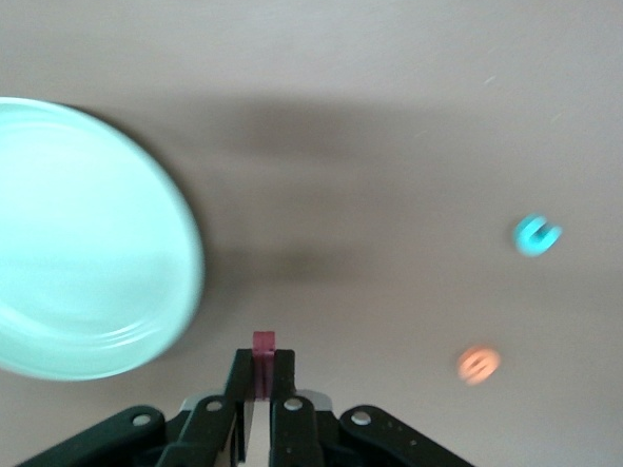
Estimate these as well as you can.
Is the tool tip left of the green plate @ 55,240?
no
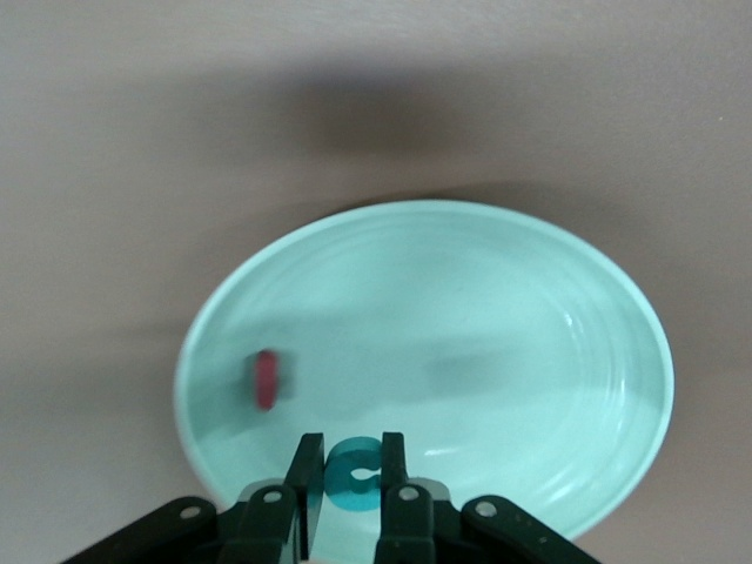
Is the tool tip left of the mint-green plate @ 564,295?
yes
